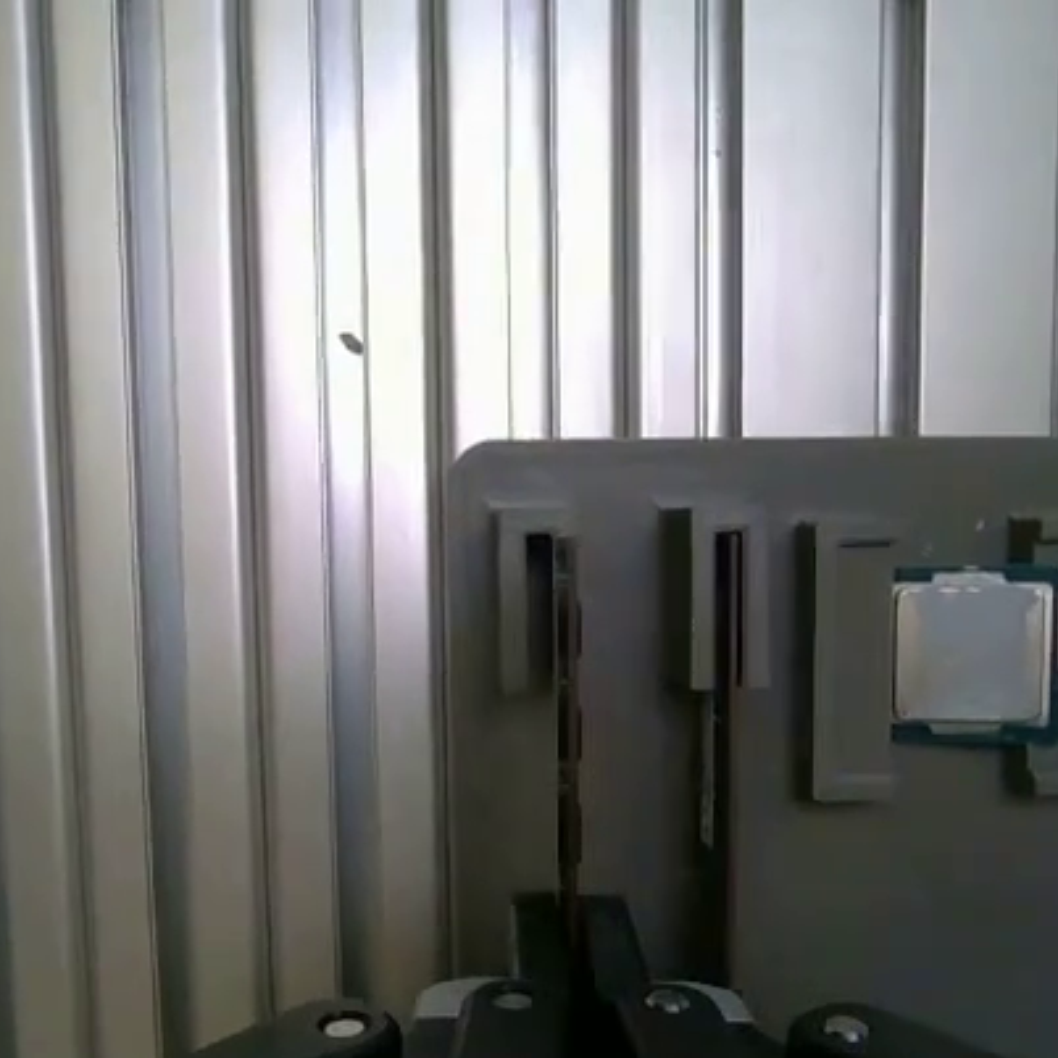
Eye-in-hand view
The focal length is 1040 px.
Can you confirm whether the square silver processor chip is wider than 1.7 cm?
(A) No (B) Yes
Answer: (B) Yes
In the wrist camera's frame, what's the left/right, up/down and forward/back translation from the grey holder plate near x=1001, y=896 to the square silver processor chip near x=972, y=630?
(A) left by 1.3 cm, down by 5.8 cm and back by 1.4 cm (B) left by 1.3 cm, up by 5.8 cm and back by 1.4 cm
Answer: (B) left by 1.3 cm, up by 5.8 cm and back by 1.4 cm
